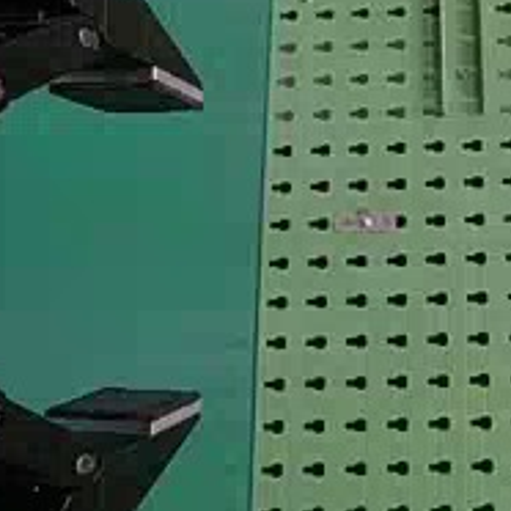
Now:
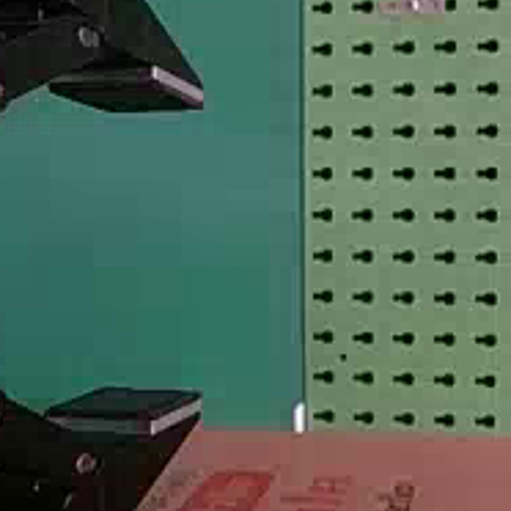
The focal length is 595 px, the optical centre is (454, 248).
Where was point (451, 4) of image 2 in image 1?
[402, 221]
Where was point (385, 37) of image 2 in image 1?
[340, 251]
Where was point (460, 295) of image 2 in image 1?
[414, 508]
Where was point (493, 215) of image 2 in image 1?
[446, 421]
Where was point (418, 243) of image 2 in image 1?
[372, 454]
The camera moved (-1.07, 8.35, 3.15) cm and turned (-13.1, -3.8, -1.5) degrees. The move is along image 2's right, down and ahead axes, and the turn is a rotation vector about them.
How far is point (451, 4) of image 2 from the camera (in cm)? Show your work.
In image 1: (402, 221)
Lens distortion: small
Corrected for the turn = (402, 221) rotated by (13.1, 3.8, 1.5) degrees = (443, 80)
Disparity in y = 80 − 4 = 76 px
Pixels from centre = 80 − 248 = -168 px
Depth = (focal length × move down − pixels from centre × move ahead) / disparity = (595 × 8.35 − (-168) × 3.15) / 76 = (4968.25 − (-529.2)) / 76 = 5497.45 / 76 = 72.3 cm
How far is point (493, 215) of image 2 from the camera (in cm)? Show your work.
In image 1: (446, 421)
Lens distortion: small
Corrected for the turn = (446, 421) rotated by (13.1, 3.8, 1.5) degrees = (483, 281)
Disparity in y = 281 − 215 = 66 px
Pixels from centre = 281 − 248 = 33 px
Depth = (focal length × move down − pixels from centre × move ahead) / disparity = (595 × 8.35 − 33 × 3.15) / 66 = (4968.25 − 103.95) / 66 = 4864.3 / 66 = 73.7 cm
